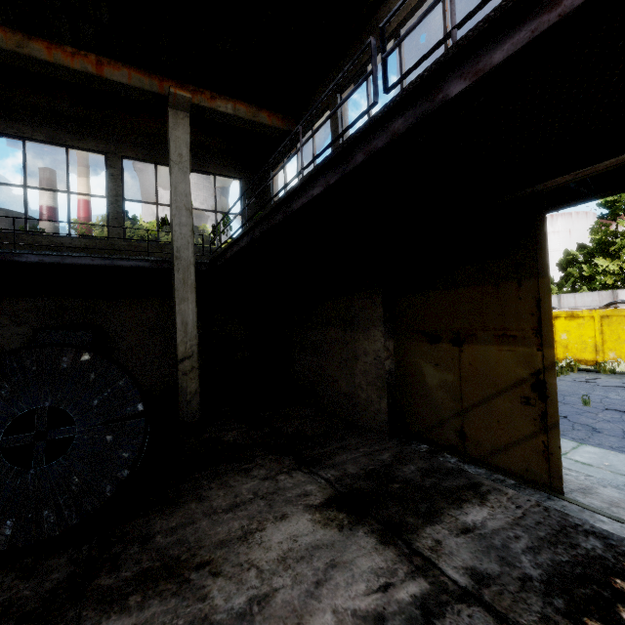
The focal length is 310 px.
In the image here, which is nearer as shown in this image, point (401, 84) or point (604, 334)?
point (401, 84)

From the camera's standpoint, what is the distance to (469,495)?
4.05 metres

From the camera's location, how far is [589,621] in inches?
92.9

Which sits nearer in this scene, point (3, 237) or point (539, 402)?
point (539, 402)

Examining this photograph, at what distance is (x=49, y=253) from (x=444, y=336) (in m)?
8.04

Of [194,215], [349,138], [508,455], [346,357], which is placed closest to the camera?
[349,138]

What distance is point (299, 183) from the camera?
12.4ft

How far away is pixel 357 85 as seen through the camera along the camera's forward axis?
281 cm

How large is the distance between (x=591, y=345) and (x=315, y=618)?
1770 cm

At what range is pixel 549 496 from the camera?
396 centimetres

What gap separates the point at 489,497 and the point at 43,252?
9016 mm

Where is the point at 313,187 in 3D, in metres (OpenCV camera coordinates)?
(0.02, -1.47, 3.69)

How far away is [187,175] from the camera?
7531 millimetres

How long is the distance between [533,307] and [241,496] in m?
4.68

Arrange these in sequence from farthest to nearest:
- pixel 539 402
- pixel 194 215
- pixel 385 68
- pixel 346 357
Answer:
pixel 194 215, pixel 346 357, pixel 539 402, pixel 385 68

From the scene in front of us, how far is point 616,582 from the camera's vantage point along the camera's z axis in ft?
8.80

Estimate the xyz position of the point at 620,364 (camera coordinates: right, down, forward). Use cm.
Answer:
(1314, 223, 1333)

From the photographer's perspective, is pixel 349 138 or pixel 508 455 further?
pixel 508 455

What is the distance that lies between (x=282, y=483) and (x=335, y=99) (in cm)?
809

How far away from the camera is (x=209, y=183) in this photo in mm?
77688

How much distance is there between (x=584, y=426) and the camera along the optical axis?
7.30 meters

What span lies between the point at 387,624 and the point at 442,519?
1525 mm

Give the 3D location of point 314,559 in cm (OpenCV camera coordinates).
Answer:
(2, 245, 310)
